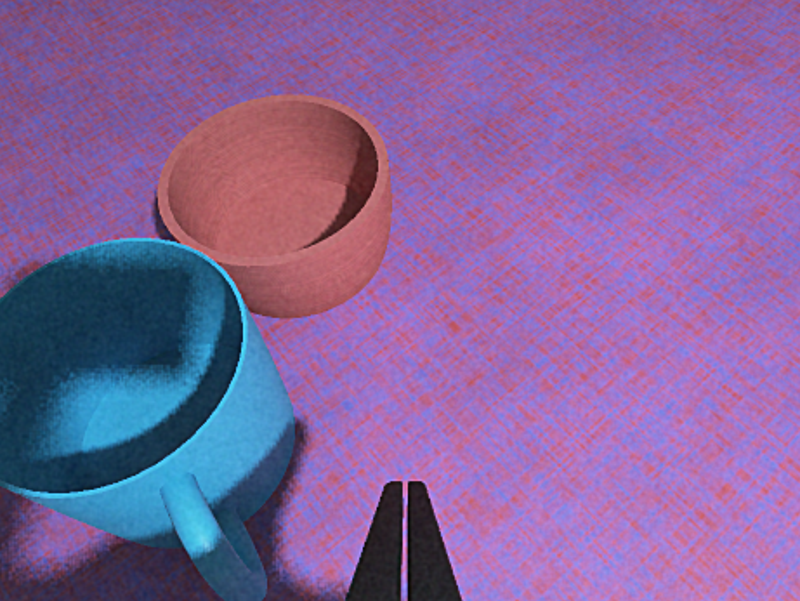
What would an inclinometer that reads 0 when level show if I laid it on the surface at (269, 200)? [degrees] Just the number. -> 0
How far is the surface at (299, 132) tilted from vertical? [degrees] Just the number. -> 4
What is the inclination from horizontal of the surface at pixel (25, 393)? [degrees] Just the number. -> 88
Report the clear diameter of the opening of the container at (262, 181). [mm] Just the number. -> 84
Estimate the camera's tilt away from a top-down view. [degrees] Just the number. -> 34
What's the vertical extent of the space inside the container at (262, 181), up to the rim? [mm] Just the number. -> 42
